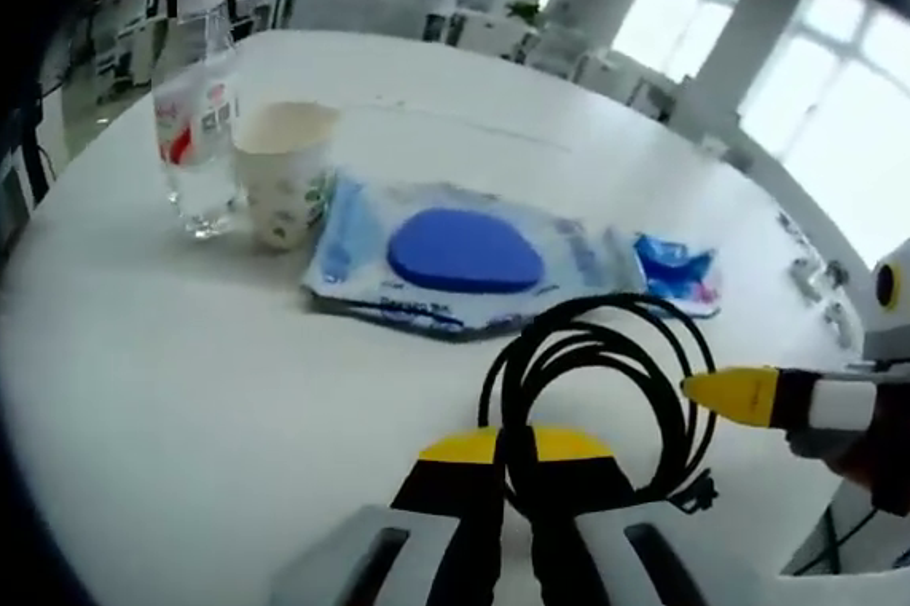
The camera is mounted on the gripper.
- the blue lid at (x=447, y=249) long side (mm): 110
